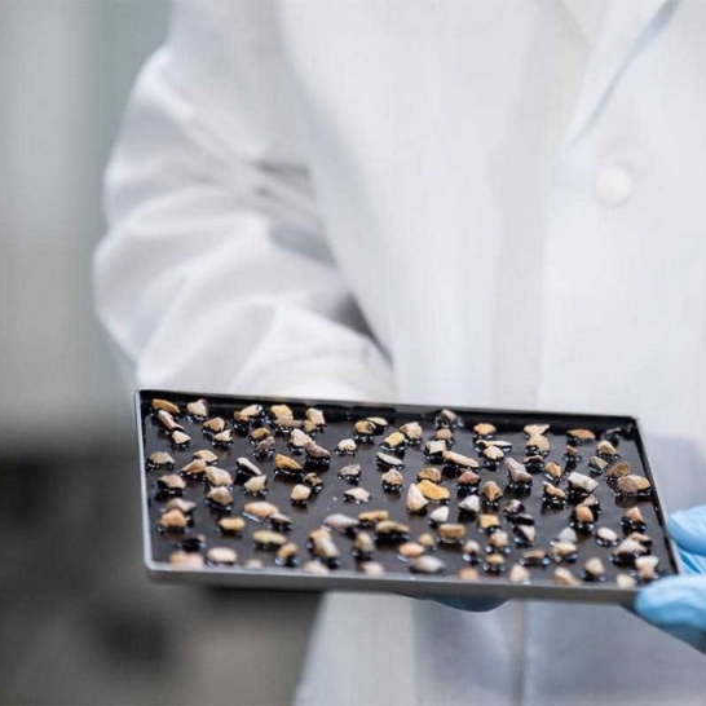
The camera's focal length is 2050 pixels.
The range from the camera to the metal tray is 931 millimetres.
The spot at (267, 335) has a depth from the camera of 1126 millimetres.
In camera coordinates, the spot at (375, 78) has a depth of 1070 millimetres.
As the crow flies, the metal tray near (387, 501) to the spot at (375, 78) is 254 millimetres.
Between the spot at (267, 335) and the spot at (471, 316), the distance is 131 millimetres.
